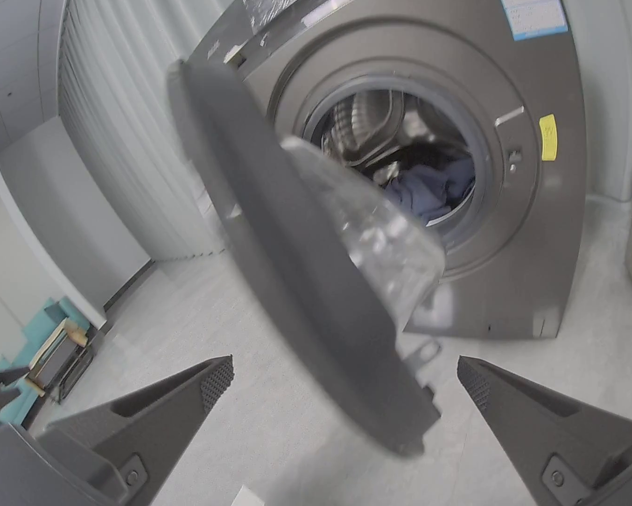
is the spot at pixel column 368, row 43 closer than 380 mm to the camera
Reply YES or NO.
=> YES
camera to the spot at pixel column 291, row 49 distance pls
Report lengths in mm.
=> roughly 280 mm
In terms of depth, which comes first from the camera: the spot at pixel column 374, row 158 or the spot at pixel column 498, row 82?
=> the spot at pixel column 498, row 82
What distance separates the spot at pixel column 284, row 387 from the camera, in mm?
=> roughly 718 mm
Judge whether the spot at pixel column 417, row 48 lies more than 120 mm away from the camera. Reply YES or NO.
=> YES
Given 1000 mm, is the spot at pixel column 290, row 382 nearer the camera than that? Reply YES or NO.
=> YES
